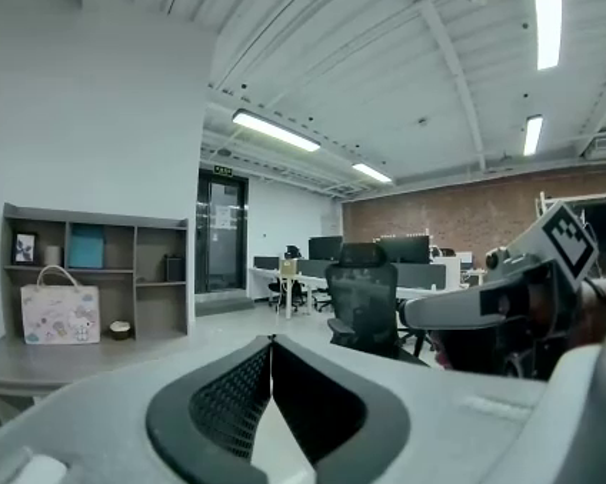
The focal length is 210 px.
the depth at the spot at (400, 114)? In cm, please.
247.1
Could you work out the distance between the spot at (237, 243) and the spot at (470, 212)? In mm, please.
4826
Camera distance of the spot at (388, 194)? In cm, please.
506.6
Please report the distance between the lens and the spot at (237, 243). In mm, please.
4085
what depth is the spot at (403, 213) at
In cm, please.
490.8
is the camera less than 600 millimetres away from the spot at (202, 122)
No
